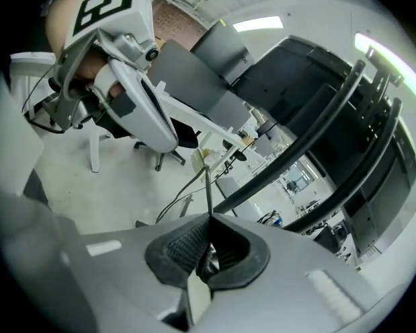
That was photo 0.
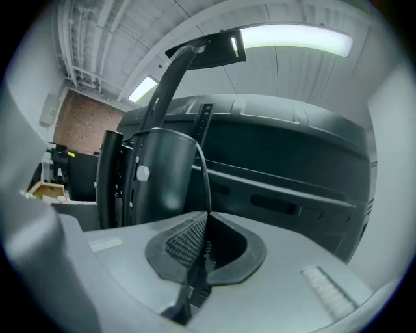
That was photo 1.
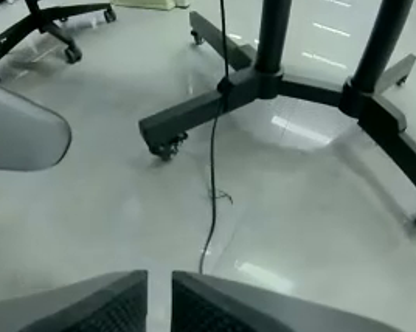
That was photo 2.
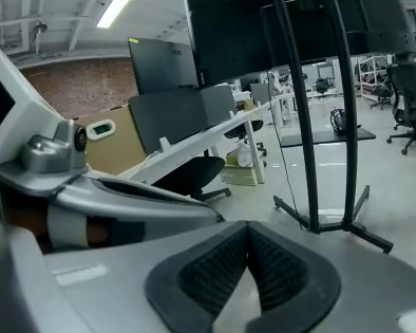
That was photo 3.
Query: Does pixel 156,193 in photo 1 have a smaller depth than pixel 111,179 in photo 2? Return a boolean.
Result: true
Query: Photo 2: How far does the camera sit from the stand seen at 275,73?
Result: 43.7 centimetres
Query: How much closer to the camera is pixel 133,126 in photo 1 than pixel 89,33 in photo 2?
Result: 51.2 centimetres
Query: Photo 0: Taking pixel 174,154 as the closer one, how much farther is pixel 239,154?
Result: 59.2 centimetres
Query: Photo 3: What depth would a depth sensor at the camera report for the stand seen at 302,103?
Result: 52.0 centimetres
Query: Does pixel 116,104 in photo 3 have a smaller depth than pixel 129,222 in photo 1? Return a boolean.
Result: false
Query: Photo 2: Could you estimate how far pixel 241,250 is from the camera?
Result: 37.0 centimetres
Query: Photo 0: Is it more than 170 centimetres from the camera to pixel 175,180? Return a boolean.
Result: false
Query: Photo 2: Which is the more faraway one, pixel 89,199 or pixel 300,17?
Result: pixel 300,17
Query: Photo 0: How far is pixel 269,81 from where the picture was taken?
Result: 34.9 centimetres
